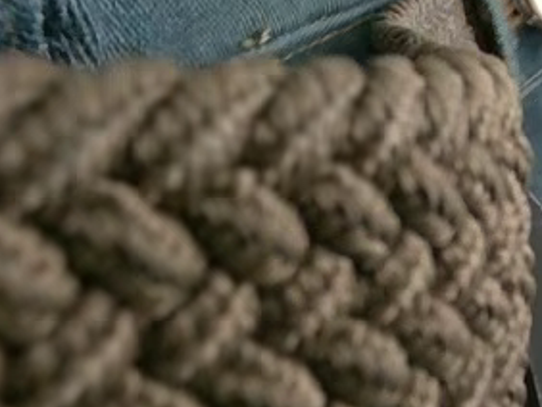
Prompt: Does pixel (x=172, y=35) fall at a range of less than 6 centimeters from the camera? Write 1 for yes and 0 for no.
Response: 0

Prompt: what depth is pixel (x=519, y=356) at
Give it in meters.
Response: Roughly 0.061 meters.

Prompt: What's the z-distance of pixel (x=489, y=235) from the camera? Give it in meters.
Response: Roughly 0.059 meters.

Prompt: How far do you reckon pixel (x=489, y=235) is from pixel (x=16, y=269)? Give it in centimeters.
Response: Roughly 3.4 centimeters.

